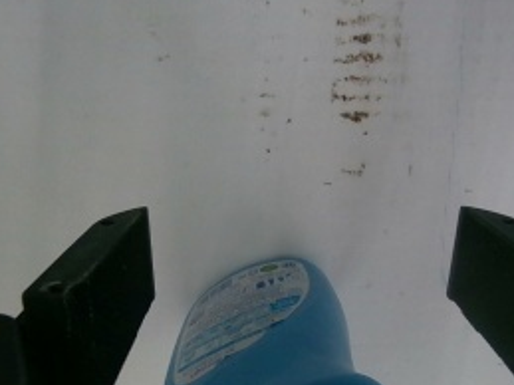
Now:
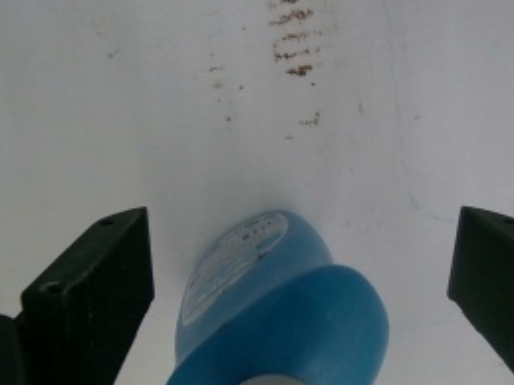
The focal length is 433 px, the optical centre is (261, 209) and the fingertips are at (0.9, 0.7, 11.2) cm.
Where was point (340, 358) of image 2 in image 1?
out of view
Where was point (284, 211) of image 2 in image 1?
[305, 260]
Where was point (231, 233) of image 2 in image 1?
[244, 271]
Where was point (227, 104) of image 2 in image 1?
[270, 134]
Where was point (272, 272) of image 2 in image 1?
[284, 358]
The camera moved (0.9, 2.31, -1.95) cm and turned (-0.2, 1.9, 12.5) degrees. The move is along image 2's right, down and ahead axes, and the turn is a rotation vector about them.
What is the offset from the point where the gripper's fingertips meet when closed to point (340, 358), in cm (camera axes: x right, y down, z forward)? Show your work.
In image 1: out of view, so can't triangulate
Depth by eye: about 13.5 cm
Right of the camera = (x - centre x) * depth / focal length = (340 - 261) * 13.5 / 433 = 2.5 cm
Down from the camera = (y - centre y) * depth / focal length = (358 - 209) * 13.5 / 433 = 4.6 cm
From the fingertips = (right, down, depth) - fingertips = (2.5, 4.6, 13.5) - (0.9, 0.7, 11.2) = (1.6, 3.9, 2.3) cm
Would the fingertips close on that exact spot? no
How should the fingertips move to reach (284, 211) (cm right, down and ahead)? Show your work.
In image 1: (305, 260)
Lens distortion: small
With the camera's turn undone = (305, 260) rotated by (0.2, -1.9, -12.5) degrees = (300, 249)
Shift in y = 249 - 211 = 38 px
Pixels from centre = 249 - 209 = 40 px
Depth = (focal length * move down - pixels from centre * move ahead) / shift = (433 * 2.31 - 40 * (-1.95)) / 38 = (1000.23 - (-78)) / 38 = 1078.23 / 38 = 28.4 cm
Right of the camera = (x - centre x) * depth / focal length = (284 - 261) * 28.4 / 433 = 1.5 cm
Down from the camera = (y - centre y) * depth / focal length = (211 - 209) * 28.4 / 433 = 0.1 cm
From the fingertips = (right, down, depth) - fingertips = (1.5, 0.1, 28.4) - (0.9, 0.7, 11.2) = (0.6, -0.6, 17.2) cm
Would the fingertips close on that exact spot? no
